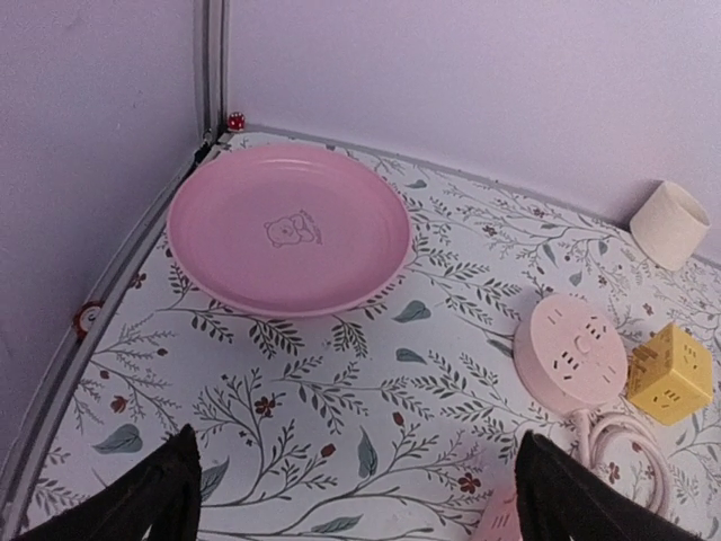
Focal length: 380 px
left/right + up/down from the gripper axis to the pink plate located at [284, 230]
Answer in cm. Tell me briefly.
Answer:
Go 6.2 cm to the left and 2.3 cm down.
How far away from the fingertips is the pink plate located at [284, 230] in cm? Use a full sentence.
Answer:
The distance from the fingertips to the pink plate is 24.5 cm.
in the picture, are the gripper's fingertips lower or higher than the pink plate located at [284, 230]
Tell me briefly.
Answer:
In the picture, the gripper's fingertips appear lower than the pink plate located at [284, 230].
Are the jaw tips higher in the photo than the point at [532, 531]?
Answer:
Yes.
